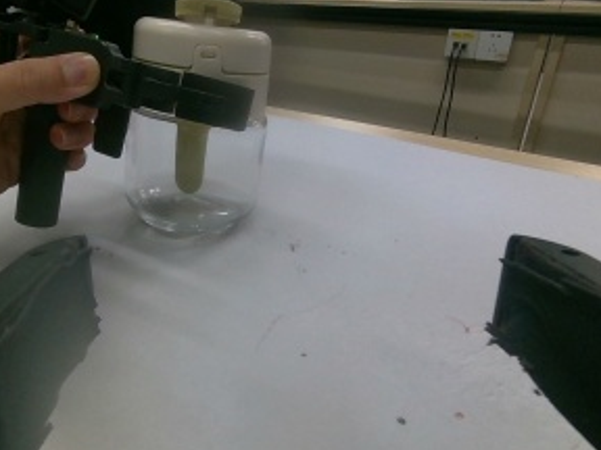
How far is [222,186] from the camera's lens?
26.2 centimetres

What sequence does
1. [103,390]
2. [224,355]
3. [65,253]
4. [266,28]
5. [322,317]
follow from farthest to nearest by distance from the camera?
1. [266,28]
2. [322,317]
3. [224,355]
4. [103,390]
5. [65,253]

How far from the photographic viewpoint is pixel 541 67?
4.373 ft

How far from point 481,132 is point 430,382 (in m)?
1.412

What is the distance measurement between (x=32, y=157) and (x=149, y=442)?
16.5 centimetres

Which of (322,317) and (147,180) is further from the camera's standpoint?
(147,180)

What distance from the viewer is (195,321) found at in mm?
210

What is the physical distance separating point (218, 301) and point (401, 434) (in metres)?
0.104

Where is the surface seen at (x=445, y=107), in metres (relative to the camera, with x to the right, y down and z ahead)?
(0.444, -0.366, 1.461)

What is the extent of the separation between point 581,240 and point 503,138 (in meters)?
1.265

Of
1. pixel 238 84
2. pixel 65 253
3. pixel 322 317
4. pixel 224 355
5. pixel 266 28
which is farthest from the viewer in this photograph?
pixel 266 28

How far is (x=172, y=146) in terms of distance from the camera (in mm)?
238

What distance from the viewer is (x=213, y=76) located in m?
0.231

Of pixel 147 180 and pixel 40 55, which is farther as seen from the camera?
pixel 147 180

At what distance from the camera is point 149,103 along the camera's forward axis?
202 millimetres

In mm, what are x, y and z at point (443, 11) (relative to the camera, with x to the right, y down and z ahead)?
(412, -624, 1367)

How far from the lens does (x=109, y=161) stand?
0.382 meters

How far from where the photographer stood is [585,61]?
1.295 m

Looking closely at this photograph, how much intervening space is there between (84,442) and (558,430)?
16.8cm

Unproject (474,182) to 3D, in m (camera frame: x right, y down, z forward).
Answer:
(0.132, -0.033, 0.364)

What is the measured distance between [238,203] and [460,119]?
4.412 feet

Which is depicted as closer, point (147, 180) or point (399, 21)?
point (147, 180)

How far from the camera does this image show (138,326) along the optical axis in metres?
0.205
